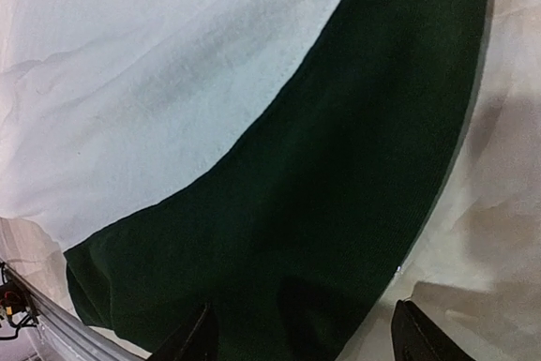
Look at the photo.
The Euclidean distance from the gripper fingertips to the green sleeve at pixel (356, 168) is 5.4cm.
